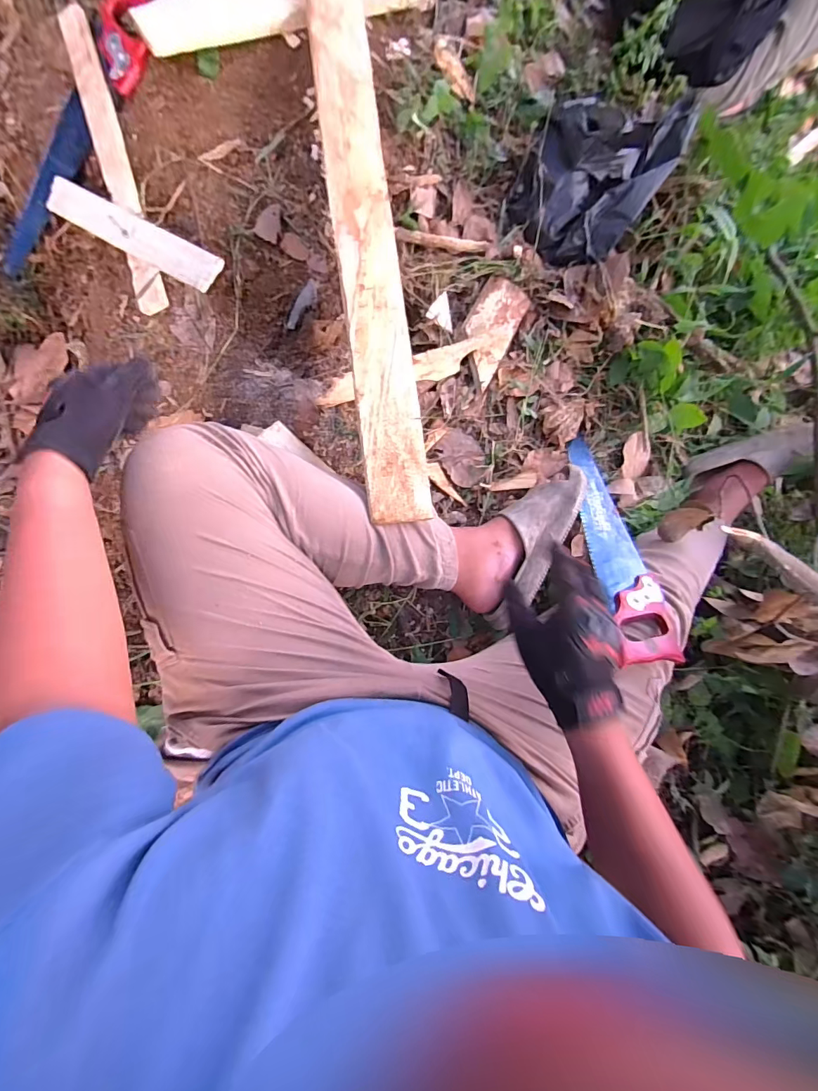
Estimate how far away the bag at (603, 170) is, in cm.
74.3
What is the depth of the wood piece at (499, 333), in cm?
75.9
